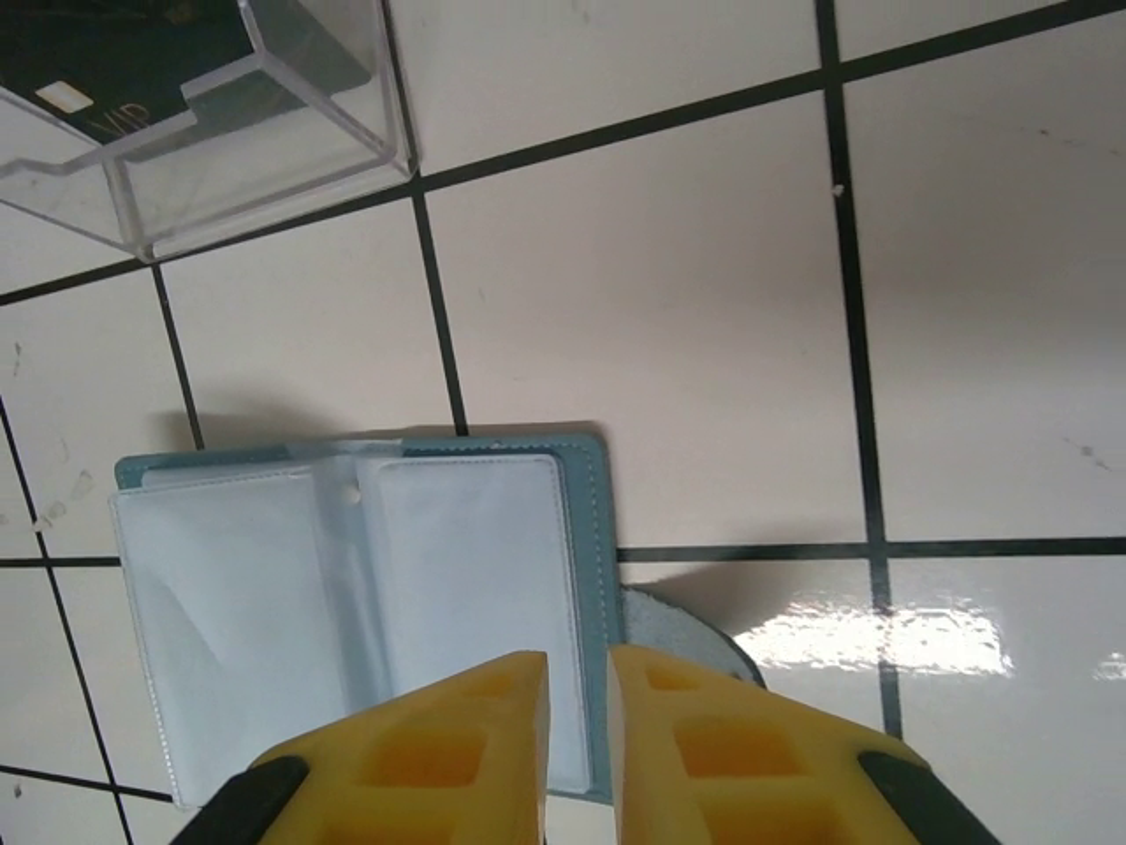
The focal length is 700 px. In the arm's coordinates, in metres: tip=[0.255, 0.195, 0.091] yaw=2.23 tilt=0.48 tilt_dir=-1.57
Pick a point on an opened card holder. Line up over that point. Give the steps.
Opened card holder: at (440, 599)
Spot straight below the gripper: (705, 516)
Offset right in the picture ~ -0.074 m
Offset up in the picture ~ -0.031 m
Picture right, in the arm's axes = (cos(yaw), sin(yaw)) = (cos(2.23), sin(2.23)) = (-0.612, 0.790)
Picture up, in the arm's axes = (-sin(yaw), cos(yaw)) = (-0.790, -0.612)
Move = offset right * picture right + offset up * picture up = -0.074 * (-0.612, 0.790) + (-0.031) * (-0.790, -0.612) = (0.070, -0.039) m
Goal = tip + move = (0.255, 0.195) + (0.070, -0.039) = (0.325, 0.156) m
Distance to move = sqrt(0.070**2 + (-0.039)**2) = 0.080 m
Lined up to begin with (within 0.02 m)? 0.080 >= 0.02, so no
